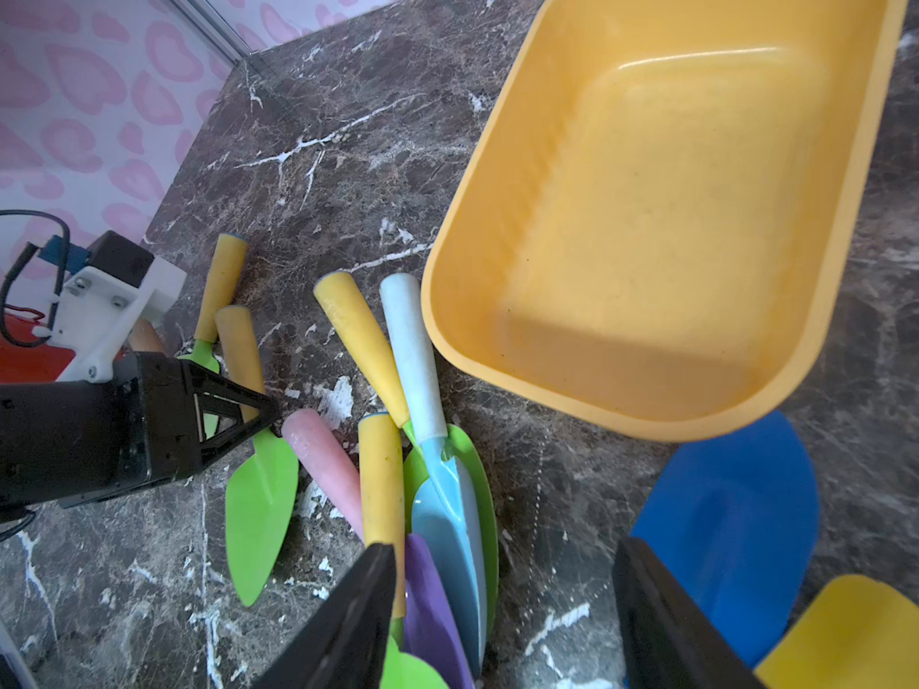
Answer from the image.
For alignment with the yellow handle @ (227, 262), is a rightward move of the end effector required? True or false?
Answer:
false
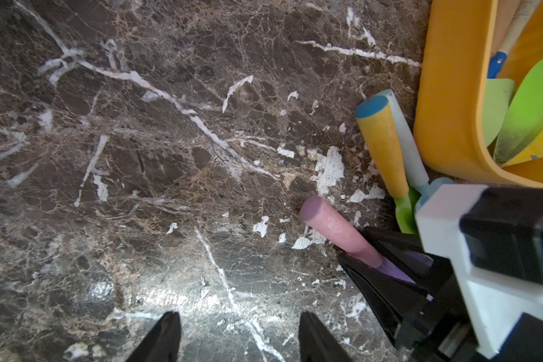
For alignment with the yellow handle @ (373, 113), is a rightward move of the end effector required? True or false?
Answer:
true
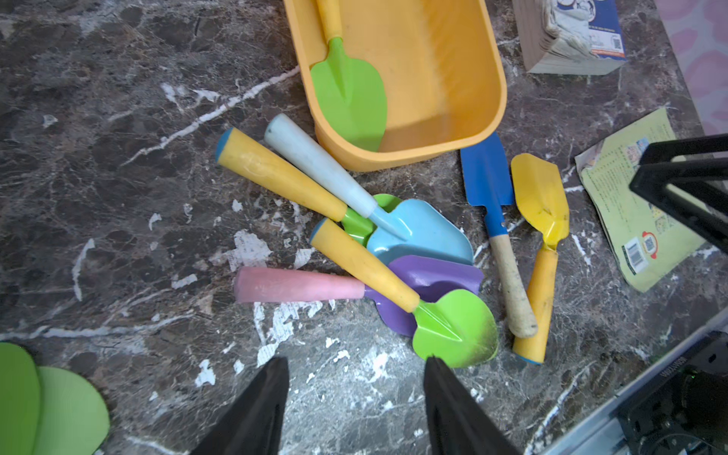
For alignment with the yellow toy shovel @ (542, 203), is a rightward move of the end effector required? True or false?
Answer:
true
